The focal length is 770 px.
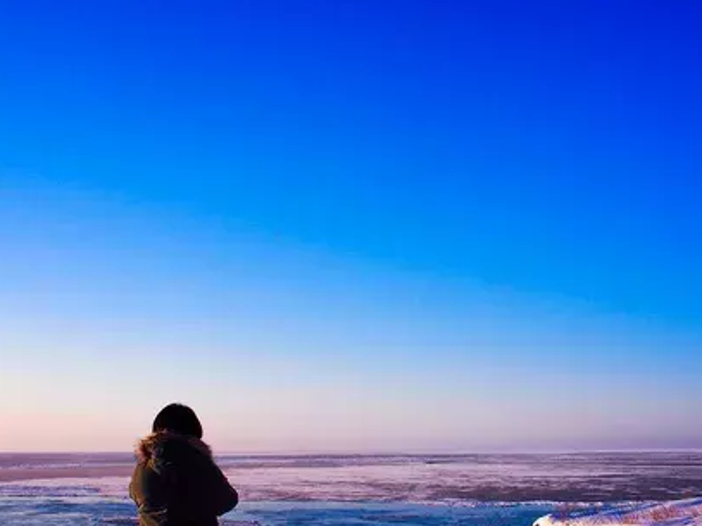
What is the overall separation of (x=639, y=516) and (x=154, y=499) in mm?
10915

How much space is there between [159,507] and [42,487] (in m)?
41.9

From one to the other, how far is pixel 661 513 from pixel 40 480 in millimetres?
44747

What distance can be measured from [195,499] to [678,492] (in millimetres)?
35502

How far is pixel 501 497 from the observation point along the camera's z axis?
33300 mm

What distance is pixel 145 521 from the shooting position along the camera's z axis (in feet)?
14.4

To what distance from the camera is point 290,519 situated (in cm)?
2566

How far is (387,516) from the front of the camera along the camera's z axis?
26694 mm

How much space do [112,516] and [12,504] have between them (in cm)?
785

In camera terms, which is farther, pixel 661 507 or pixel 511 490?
pixel 511 490

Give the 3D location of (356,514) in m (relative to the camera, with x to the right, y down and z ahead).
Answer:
(0.19, 9.15, 27.23)

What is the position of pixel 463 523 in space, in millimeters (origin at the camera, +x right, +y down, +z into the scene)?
(3659, 8513, 24421)

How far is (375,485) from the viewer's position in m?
42.5

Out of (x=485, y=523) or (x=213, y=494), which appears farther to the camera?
(x=485, y=523)

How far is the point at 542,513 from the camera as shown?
89.5 feet

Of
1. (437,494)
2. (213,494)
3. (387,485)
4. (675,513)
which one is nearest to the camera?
(213,494)

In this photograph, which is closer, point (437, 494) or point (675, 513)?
point (675, 513)

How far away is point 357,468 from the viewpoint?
6852 centimetres

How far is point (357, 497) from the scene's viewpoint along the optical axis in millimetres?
34144

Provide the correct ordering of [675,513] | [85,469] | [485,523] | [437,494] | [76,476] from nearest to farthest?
1. [675,513]
2. [485,523]
3. [437,494]
4. [76,476]
5. [85,469]

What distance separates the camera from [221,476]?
4358 mm

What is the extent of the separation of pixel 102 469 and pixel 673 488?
47424 mm

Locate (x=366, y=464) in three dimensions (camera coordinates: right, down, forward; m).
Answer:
(1.63, 21.02, 78.31)
